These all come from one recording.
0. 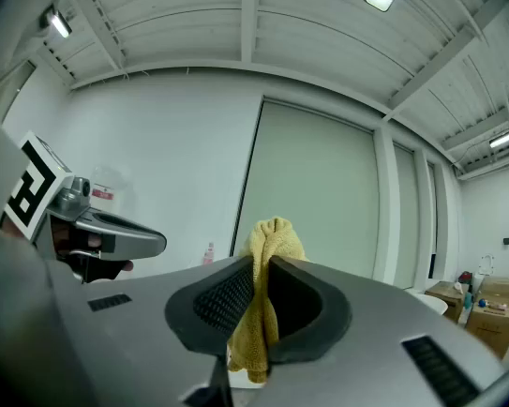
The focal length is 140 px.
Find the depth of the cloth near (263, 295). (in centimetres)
10.7
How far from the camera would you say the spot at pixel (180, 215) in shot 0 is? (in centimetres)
109.1
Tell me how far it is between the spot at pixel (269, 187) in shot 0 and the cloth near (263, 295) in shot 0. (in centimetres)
123.2
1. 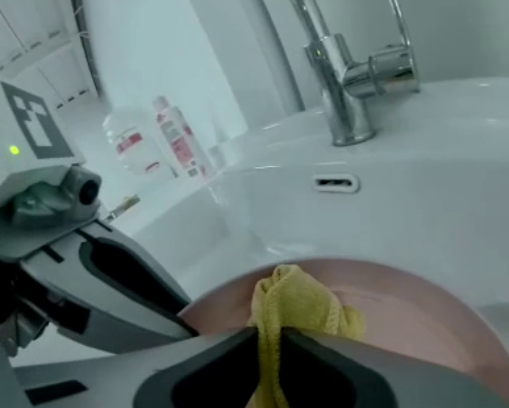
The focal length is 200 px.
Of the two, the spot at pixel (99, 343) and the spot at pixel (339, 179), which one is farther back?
spot at pixel (339, 179)
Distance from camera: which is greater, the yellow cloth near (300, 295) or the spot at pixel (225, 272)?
spot at pixel (225, 272)
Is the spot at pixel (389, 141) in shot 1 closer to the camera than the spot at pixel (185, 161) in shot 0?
Yes
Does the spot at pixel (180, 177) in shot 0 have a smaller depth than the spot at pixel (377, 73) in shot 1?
No
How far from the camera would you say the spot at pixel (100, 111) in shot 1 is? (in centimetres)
192.0
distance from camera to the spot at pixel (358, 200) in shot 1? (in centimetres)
16.9
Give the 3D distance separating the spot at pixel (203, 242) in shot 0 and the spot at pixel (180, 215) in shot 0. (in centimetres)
28.6
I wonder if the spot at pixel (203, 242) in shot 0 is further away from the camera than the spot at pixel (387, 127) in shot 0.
No
